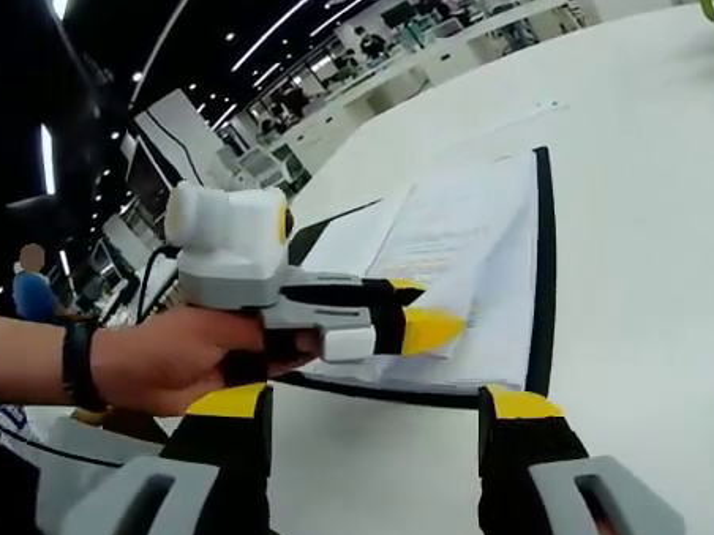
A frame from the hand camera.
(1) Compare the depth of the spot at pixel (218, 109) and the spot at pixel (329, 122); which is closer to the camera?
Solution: The spot at pixel (329, 122) is nearer the lens.
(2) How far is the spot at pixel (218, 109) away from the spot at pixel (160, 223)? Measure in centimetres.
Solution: Just about 510.9 cm.
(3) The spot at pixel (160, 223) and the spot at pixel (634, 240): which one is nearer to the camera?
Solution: Pretty sure it's the spot at pixel (634, 240).
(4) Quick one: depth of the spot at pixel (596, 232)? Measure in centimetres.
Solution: Estimated at 22.0 cm.
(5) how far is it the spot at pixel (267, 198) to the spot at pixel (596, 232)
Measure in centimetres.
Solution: Estimated: 24.8 cm.
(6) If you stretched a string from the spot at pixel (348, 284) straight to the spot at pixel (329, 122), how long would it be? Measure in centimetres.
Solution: My estimate is 270.6 cm.
